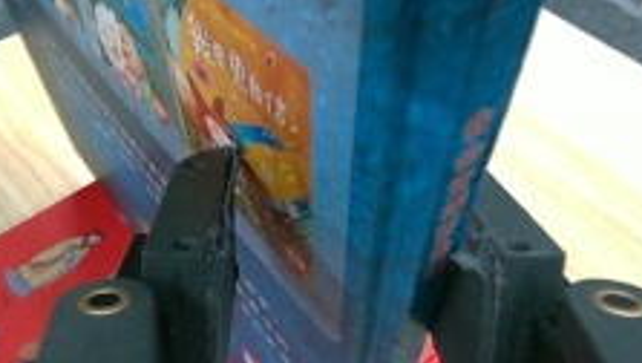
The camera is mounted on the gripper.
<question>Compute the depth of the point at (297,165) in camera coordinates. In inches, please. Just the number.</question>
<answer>3.0</answer>
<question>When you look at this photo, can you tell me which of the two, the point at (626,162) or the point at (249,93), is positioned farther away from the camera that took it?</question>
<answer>point at (626,162)</answer>
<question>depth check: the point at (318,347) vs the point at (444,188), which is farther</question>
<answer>point at (318,347)</answer>
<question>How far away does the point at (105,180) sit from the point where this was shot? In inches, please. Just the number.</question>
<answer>10.9</answer>
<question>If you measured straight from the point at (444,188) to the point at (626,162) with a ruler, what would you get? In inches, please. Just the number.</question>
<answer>13.8</answer>
